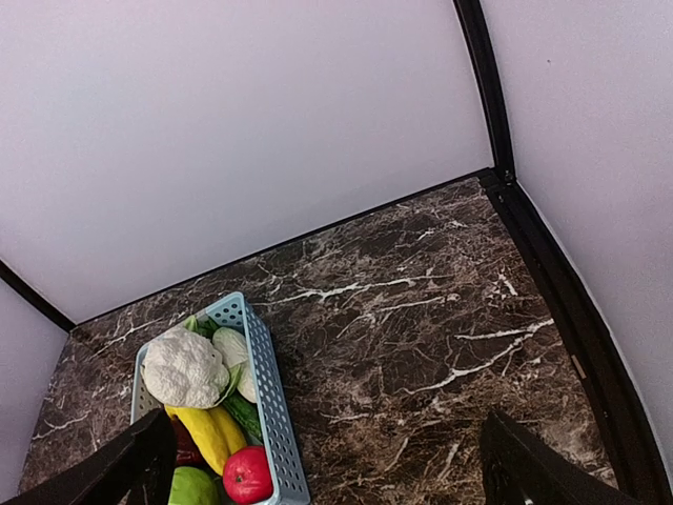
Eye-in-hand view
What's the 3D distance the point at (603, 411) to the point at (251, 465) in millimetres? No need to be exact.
Around 354 mm
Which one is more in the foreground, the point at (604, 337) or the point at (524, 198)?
The point at (604, 337)
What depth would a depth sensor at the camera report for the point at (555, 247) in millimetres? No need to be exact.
Around 410 mm
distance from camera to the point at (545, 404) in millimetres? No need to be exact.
Around 292 mm
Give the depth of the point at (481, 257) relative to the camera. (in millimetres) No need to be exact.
Around 450 mm
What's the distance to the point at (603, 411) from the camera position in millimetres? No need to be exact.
Around 256 mm
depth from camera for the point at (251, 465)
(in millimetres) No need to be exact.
Around 313 mm
